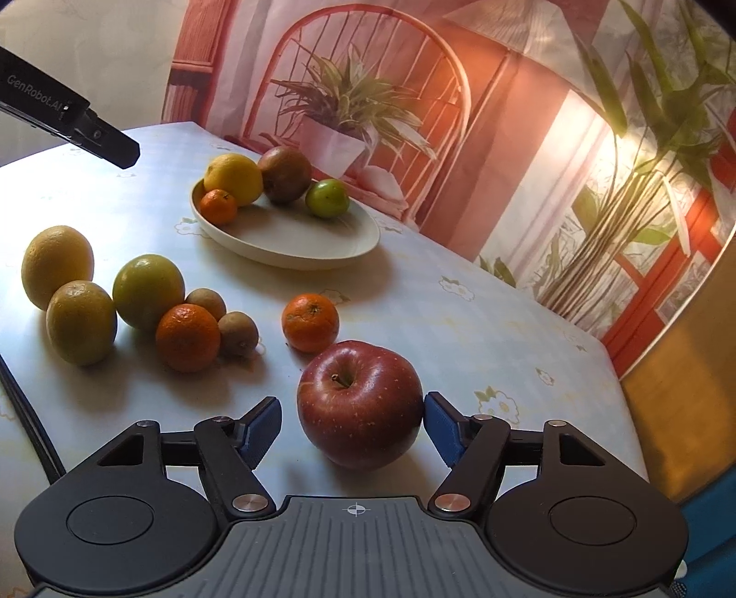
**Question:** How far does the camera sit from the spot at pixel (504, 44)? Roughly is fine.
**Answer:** About 36 cm

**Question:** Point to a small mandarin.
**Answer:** (219, 206)

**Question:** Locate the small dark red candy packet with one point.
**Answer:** Small dark red candy packet not visible

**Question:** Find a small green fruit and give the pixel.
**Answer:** (327, 198)

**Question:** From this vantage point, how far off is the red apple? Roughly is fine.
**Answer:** About 12 cm

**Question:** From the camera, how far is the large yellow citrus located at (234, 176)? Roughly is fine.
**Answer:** About 31 cm

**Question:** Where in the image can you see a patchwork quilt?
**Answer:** Not in frame

